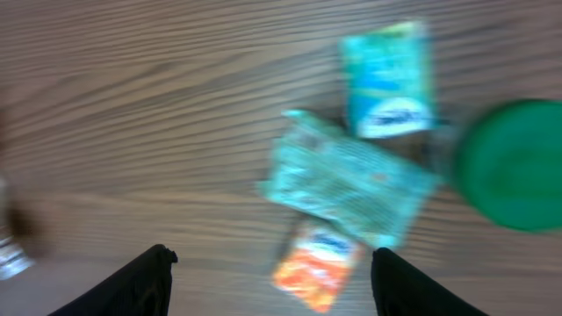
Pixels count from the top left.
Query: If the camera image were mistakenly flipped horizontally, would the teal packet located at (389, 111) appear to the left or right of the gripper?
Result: Left.
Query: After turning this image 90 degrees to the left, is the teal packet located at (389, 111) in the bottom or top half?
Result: Top.
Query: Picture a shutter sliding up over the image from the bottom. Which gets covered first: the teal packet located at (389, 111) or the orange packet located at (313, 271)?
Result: The orange packet.
